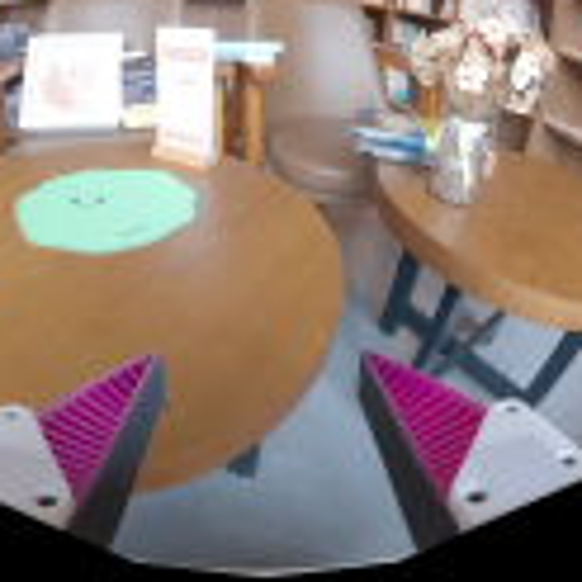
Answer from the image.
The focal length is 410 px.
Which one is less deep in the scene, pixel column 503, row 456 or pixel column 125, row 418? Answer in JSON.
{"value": "pixel column 503, row 456"}

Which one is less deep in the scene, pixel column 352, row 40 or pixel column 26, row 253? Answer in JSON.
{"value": "pixel column 26, row 253"}

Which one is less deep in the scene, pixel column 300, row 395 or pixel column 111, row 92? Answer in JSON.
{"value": "pixel column 300, row 395"}

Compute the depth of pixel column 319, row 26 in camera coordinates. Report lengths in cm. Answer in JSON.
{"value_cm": 114.8}

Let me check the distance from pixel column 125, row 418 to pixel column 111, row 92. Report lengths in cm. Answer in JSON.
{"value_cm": 111.7}

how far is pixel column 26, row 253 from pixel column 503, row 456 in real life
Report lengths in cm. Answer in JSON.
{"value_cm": 47.7}

